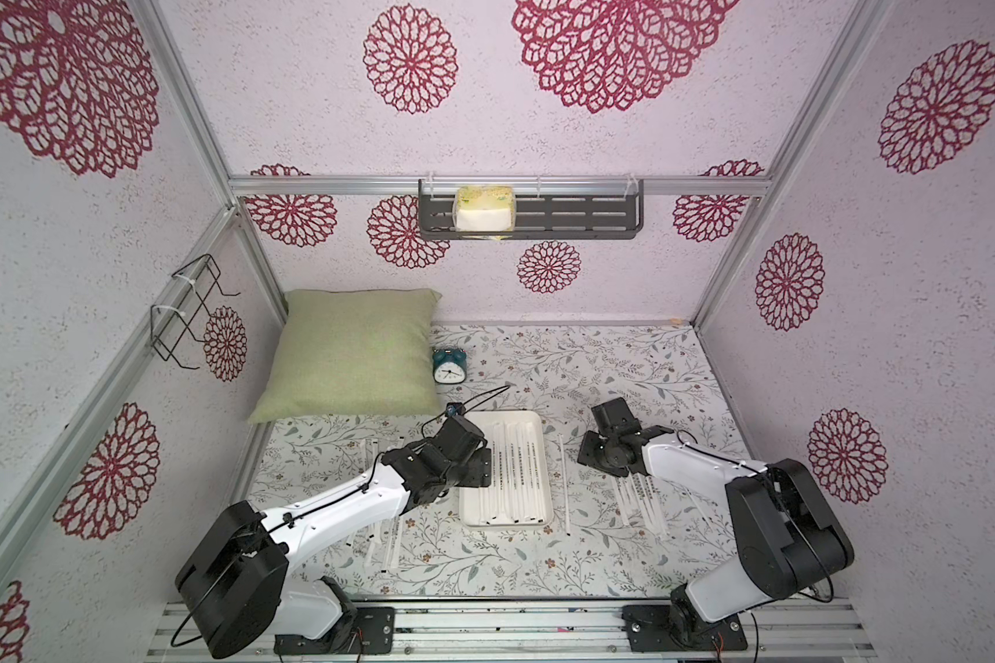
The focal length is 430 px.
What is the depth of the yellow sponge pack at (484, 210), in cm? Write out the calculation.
True size ~ 11.4 cm
Endpoints: (484, 183), (484, 238)
Apparent size = 238 - 183 = 55 px
Depth = focal length * true size / apparent size = 430 * 11.4 / 55 = 89.1 cm
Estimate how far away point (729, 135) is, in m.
0.900
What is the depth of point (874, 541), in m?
0.737
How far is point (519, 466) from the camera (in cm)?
95.3
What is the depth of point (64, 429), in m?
0.589
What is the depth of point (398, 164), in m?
0.934
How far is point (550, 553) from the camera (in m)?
0.843
